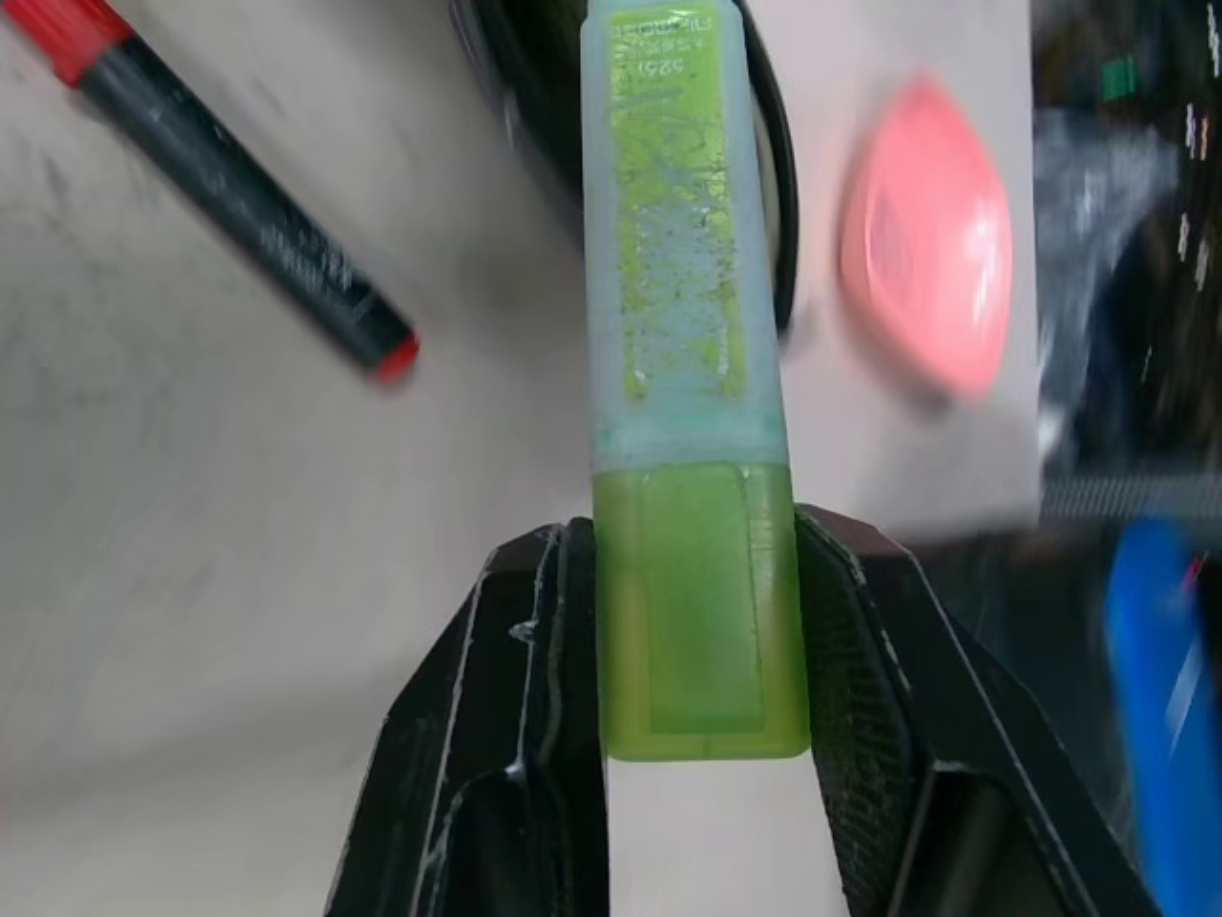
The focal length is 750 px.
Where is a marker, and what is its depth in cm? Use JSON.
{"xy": [100, 56], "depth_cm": 15.4}
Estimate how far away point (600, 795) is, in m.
0.063
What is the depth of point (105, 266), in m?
0.164
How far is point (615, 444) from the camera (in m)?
0.091
